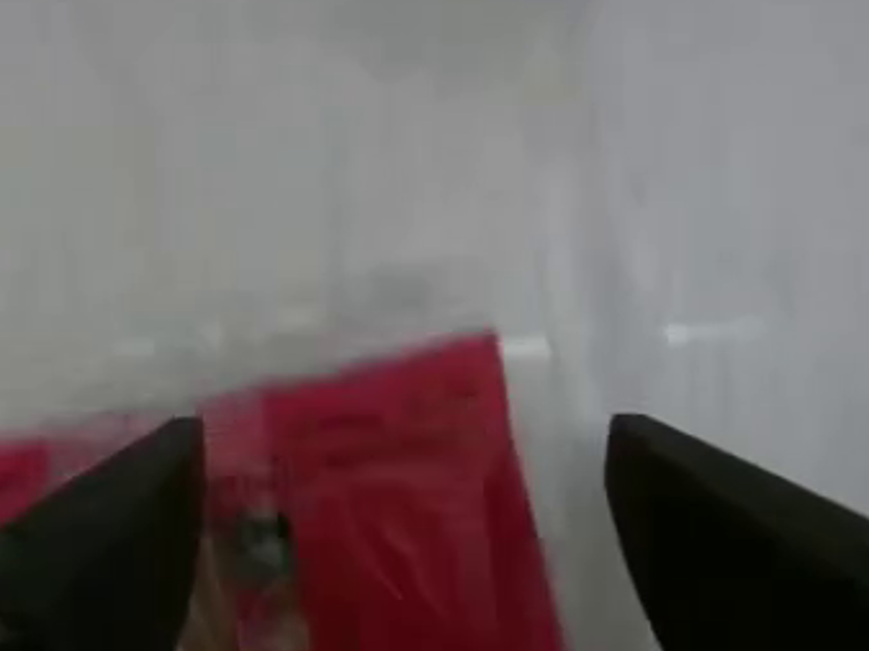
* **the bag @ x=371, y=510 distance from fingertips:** 1.1 cm
